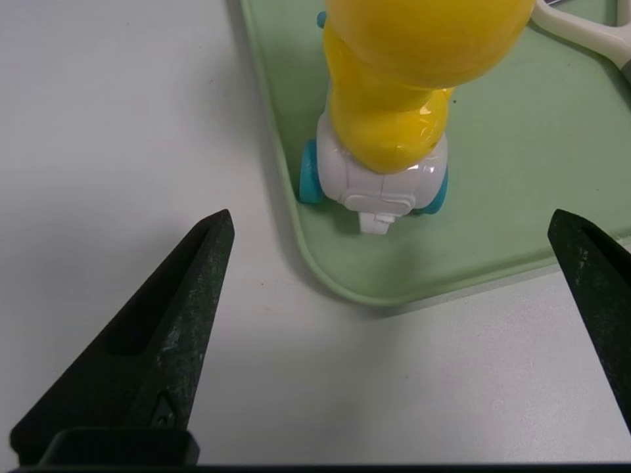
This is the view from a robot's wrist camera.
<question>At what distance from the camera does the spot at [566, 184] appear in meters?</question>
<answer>0.186 m, roughly.</answer>
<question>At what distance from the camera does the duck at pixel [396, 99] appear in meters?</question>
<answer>0.126 m, roughly.</answer>
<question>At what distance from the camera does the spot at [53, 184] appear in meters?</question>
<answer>0.180 m, roughly.</answer>
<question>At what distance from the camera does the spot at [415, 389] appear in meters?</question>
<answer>0.162 m, roughly.</answer>
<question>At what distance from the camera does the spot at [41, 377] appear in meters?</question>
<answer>0.160 m, roughly.</answer>
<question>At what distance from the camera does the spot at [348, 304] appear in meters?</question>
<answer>0.170 m, roughly.</answer>
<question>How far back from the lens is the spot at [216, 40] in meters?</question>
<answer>That's 0.202 m.</answer>
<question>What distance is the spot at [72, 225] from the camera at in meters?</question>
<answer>Approximately 0.175 m.</answer>
